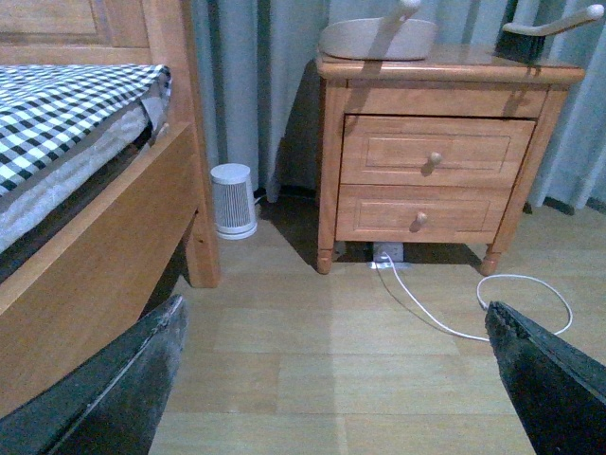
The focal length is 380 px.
Where along the depth axis is the nightstand at 431,181, counting from the camera? 804 mm.
Tell me the distance from the viewpoint to the point at 556,163. 1092 mm.
Can you tell me whether the point at 380,410 or the point at 567,438 is closer to the camera? The point at 567,438.
How far from the camera would you say the point at 19,388 is? 265 mm.
What's the straight distance from the nightstand at 431,181 over to the point at 231,370? 557 mm.
What depth does the camera see the point at 107,200 at? 408 mm.
